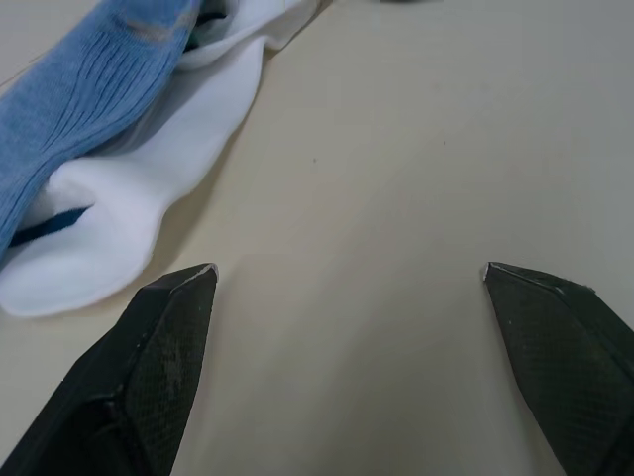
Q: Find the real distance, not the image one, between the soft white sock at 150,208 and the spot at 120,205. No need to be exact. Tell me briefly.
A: Close to 0.01 m.
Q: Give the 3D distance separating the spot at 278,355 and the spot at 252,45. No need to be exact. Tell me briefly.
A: 0.13 m
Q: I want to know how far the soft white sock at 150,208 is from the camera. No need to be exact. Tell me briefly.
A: Maybe 0.11 m.
